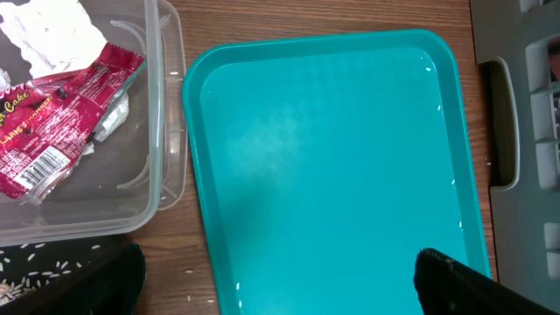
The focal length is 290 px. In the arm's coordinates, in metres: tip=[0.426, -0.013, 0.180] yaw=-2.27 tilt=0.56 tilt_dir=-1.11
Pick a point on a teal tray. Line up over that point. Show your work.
Teal tray: pixel (335, 174)
Where the gripper would land: (232, 201)
Offset right in the picture ~ 0.104 m
Offset up in the picture ~ 0.026 m
Picture right, in the arm's axes = (cos(yaw), sin(yaw)) = (cos(-2.27), sin(-2.27)) = (-0.644, -0.765)
Picture up, in the arm's axes = (-sin(yaw), cos(yaw)) = (0.765, -0.644)
Move = offset right * picture right + offset up * picture up = 0.104 * (-0.644, -0.765) + 0.026 * (0.765, -0.644) = (-0.047, -0.096) m
Goal = tip + move = (0.426, -0.013) + (-0.047, -0.096) = (0.379, -0.109) m
Length of the move = sqrt((-0.047)**2 + (-0.096)**2) = 0.107 m
Already lined up (within 0.02 m)? 0.107 >= 0.02, so no
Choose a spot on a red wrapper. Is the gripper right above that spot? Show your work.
Red wrapper: pixel (55, 106)
Where the gripper would land: (232, 201)
Offset right in the picture ~ -0.131 m
Offset up in the picture ~ 0.073 m
Picture right, in the arm's axes = (cos(yaw), sin(yaw)) = (cos(-2.27), sin(-2.27)) = (-0.644, -0.765)
Picture up, in the arm's axes = (-sin(yaw), cos(yaw)) = (0.765, -0.644)
Move = offset right * picture right + offset up * picture up = -0.131 * (-0.644, -0.765) + 0.073 * (0.765, -0.644) = (0.140, 0.053) m
Goal = tip + move = (0.426, -0.013) + (0.140, 0.053) = (0.566, 0.040) m
Length of the move = sqrt(0.140**2 + 0.053**2) = 0.150 m
Lined up (within 0.02 m)? 0.150 >= 0.02, so no
